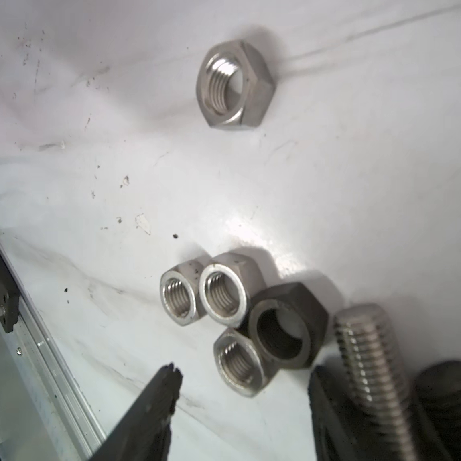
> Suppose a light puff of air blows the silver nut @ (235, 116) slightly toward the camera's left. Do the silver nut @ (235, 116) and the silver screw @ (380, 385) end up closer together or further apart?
further apart
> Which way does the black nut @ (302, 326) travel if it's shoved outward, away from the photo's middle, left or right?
right
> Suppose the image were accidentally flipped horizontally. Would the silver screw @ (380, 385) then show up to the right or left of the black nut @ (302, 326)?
left
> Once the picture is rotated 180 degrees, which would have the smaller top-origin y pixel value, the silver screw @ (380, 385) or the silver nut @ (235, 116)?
the silver screw
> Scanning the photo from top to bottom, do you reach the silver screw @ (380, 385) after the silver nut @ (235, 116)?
yes
